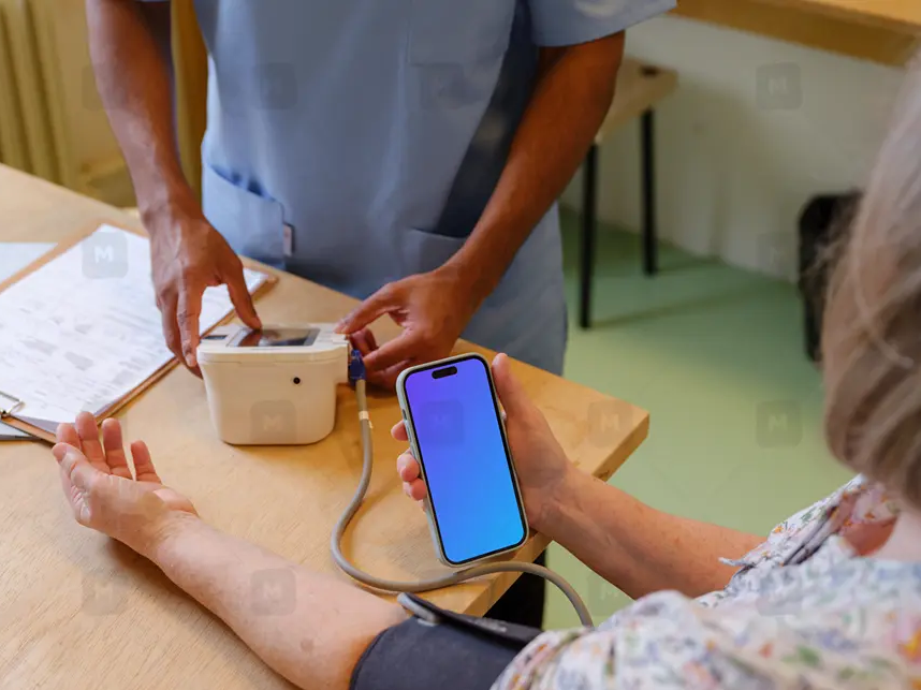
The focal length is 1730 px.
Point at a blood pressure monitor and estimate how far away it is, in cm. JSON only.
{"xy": [273, 382], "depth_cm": 132.8}
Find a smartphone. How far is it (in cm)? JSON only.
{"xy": [463, 459], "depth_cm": 126.4}
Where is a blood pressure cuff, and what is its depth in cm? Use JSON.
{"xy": [433, 684], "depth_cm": 114.2}
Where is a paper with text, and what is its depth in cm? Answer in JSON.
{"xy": [66, 333], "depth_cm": 146.0}
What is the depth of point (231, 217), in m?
1.65
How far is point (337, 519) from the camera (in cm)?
129.5
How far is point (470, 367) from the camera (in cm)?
126.6
